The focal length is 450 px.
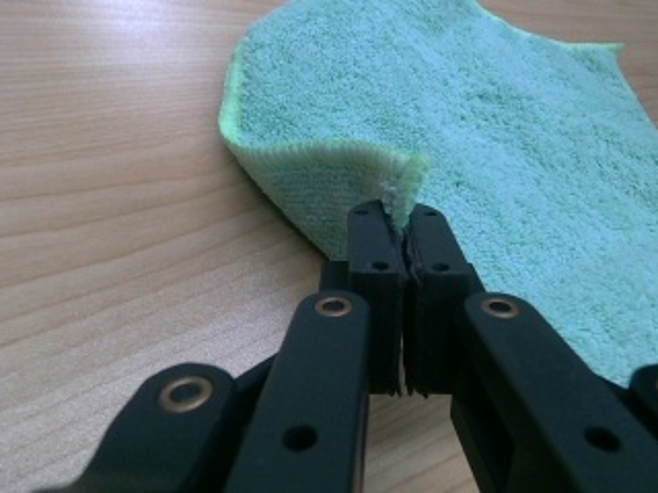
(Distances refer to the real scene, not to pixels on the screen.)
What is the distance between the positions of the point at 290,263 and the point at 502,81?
0.17 metres

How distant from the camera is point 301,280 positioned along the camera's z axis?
0.14 metres

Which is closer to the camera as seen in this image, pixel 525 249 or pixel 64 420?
pixel 64 420

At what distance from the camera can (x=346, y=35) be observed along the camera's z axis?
0.20m

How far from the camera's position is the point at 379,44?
0.681 feet

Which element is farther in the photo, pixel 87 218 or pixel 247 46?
pixel 247 46

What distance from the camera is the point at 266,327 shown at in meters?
0.12

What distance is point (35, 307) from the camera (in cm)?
11.4

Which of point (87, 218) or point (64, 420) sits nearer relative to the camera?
point (64, 420)

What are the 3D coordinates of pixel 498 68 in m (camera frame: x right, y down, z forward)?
(0.092, -0.097, 0.236)

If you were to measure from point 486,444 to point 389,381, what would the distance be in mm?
21

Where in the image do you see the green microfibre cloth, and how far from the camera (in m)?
(543,155), 0.204 m

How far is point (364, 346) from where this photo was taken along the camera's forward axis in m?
0.07

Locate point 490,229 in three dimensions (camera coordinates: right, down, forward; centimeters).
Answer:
(6.2, -0.7, 16.7)

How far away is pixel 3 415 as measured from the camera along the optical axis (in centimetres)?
9.9

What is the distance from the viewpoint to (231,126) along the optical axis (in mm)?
156

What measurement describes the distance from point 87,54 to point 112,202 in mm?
72

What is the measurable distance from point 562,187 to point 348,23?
0.12m
